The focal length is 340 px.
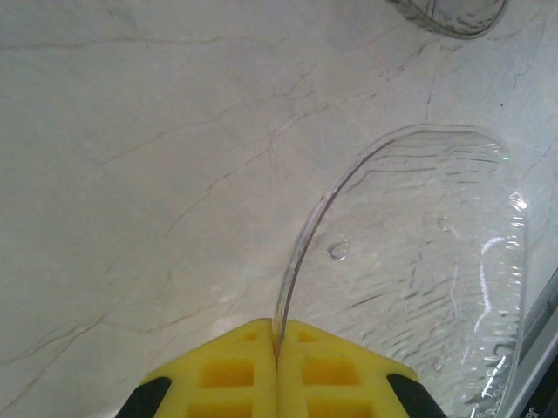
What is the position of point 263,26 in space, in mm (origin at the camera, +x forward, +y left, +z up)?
(130, 4, 70)

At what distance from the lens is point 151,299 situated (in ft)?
0.35

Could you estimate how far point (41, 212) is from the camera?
0.10 meters

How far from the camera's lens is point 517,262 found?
0.706 ft

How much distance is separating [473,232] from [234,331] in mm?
161

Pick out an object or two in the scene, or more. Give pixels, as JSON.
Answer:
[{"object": "clear plate", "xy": [449, 13]}]

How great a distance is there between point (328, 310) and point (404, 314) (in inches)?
1.80

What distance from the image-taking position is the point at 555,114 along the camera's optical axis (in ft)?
0.81

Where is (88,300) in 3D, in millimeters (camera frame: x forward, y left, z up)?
(100, 54, -26)

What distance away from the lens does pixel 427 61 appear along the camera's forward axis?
17.7 centimetres

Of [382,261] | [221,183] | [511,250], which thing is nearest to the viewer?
[221,183]

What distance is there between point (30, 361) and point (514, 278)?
9.76 inches

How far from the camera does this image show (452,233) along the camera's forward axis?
177 millimetres

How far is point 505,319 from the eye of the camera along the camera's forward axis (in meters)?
0.20

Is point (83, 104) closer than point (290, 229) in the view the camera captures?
Yes

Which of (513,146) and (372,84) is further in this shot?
(513,146)

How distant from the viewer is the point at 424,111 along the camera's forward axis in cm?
17.4

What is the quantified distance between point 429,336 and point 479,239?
0.06 m
